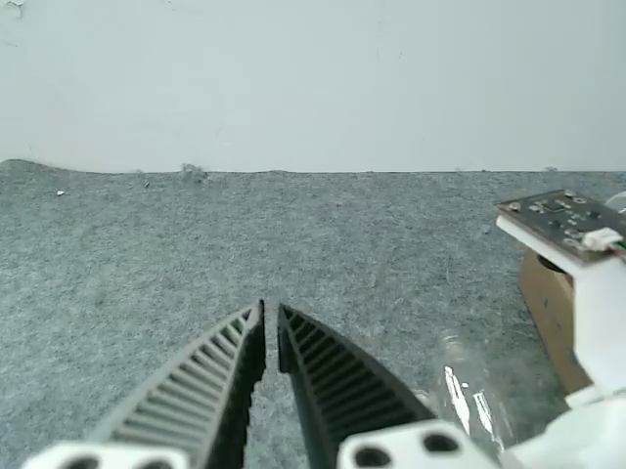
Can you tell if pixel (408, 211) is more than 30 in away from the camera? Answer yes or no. No
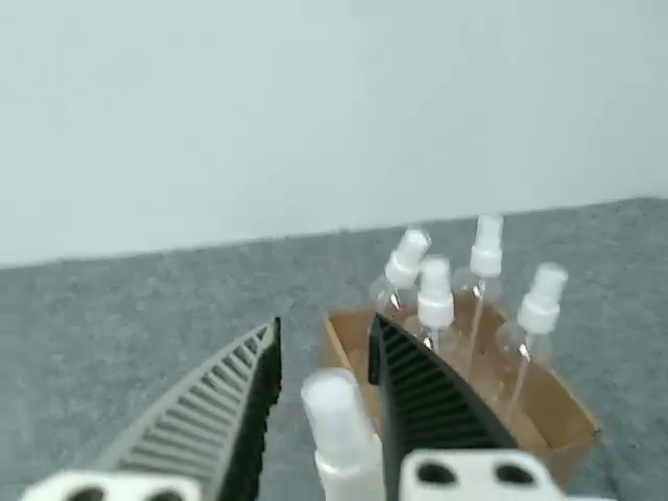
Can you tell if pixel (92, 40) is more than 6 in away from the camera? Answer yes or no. Yes
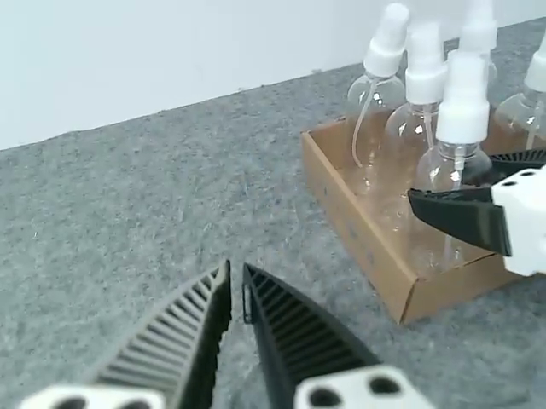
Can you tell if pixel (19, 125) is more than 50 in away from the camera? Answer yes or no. No
